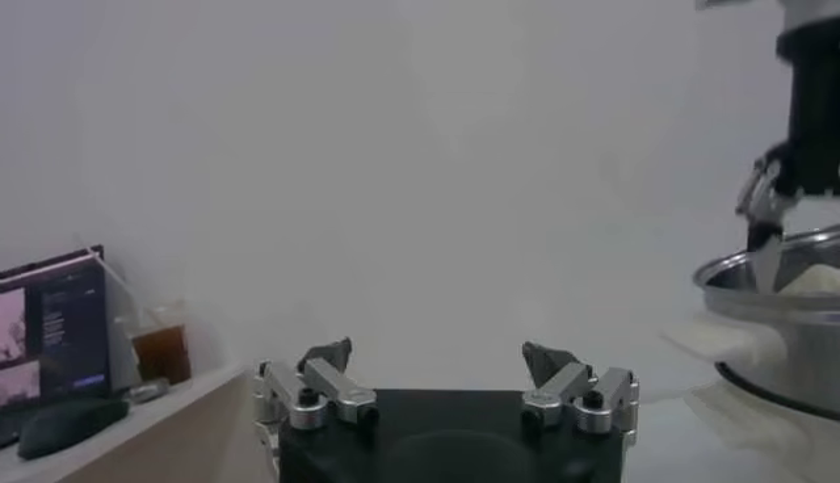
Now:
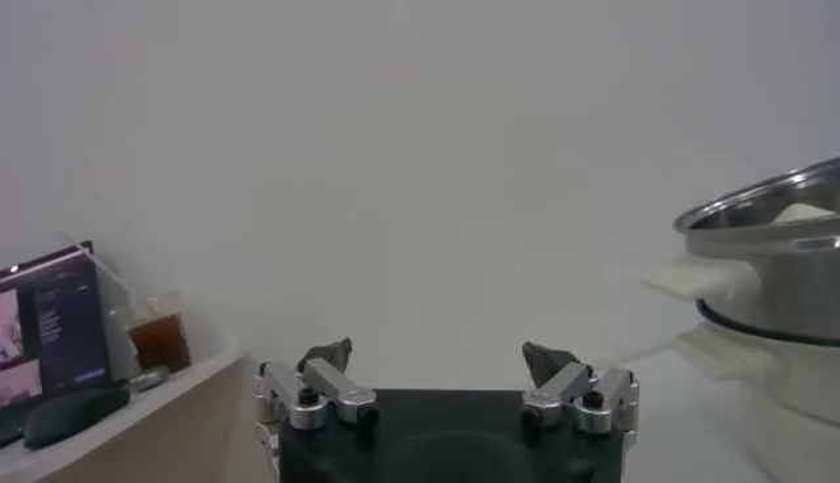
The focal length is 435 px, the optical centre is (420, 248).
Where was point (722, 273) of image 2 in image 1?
[745, 337]
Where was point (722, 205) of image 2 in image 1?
[742, 258]
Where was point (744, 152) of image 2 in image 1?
hidden
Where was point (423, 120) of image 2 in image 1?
[441, 148]
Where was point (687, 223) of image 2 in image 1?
[705, 276]
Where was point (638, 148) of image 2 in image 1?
[655, 191]
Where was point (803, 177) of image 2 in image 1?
[826, 237]
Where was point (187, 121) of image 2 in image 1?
[207, 134]
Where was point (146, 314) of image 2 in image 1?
[151, 323]
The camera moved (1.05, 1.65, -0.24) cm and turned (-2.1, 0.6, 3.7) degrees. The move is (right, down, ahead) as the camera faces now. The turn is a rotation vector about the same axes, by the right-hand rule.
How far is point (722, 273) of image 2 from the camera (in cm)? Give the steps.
Same point in image 1: (745, 337)
Lens distortion: small
Without the rotation = (745, 337) rotated by (2.1, -0.6, -3.7) degrees = (741, 299)
Parallax in y = 299 - 273 = 26 px
Pixels from centre = 299 - 248 = 51 px
Depth = (focal length * move down - pixels from centre * move ahead) / parallax = (435 * 1.65 - 51 * (-0.24)) / 26 = (717.75 - (-12.24)) / 26 = 729.99 / 26 = 28.1 cm
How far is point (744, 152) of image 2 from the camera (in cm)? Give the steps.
Same point in image 1: hidden, so can't triangulate
Estimated depth ~ 60.2 cm
